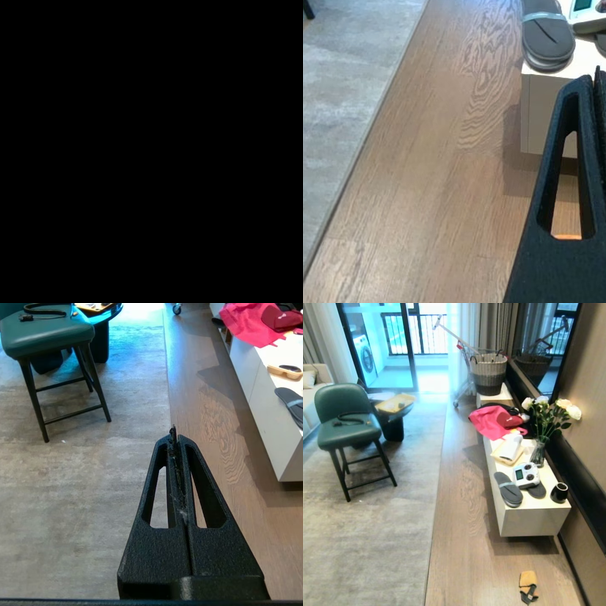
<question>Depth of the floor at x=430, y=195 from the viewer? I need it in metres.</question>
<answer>1.34</answer>
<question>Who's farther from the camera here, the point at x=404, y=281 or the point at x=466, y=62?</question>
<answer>point at x=466, y=62</answer>
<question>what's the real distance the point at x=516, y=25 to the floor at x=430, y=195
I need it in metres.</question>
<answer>0.78</answer>
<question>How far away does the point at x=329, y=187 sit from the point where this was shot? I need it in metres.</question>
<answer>1.40</answer>
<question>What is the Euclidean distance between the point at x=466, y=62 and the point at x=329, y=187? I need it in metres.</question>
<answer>0.60</answer>
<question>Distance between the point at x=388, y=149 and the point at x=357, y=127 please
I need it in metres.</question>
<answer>0.13</answer>
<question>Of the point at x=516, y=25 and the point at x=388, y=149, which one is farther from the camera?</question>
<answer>point at x=516, y=25</answer>
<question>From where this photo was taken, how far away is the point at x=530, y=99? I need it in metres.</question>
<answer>1.10</answer>
